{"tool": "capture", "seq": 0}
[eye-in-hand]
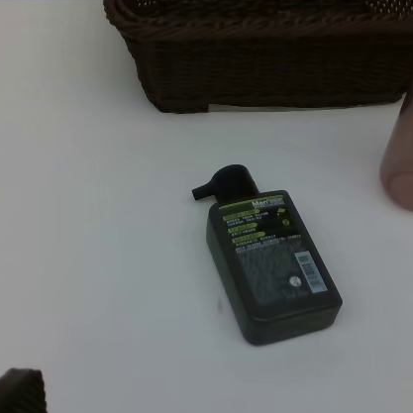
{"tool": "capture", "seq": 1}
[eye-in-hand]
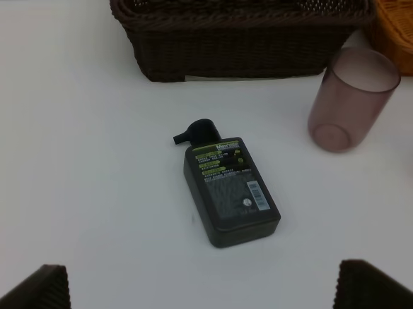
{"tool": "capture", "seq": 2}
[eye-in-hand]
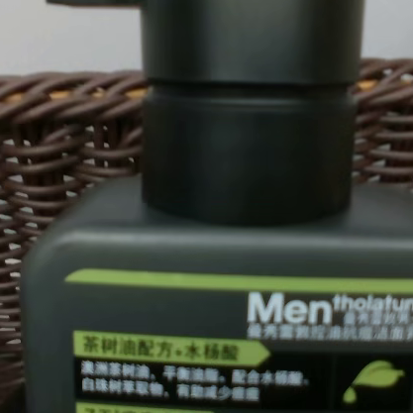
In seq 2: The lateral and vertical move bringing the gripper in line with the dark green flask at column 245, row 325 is 0.0cm to the right and 3.8cm up.
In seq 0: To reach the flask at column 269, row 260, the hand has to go right.
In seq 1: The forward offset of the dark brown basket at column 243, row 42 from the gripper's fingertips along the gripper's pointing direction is 39.9cm.
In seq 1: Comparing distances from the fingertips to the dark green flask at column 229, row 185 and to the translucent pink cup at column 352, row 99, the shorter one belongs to the dark green flask.
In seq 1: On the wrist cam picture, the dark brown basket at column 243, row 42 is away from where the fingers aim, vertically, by 1.9cm up.
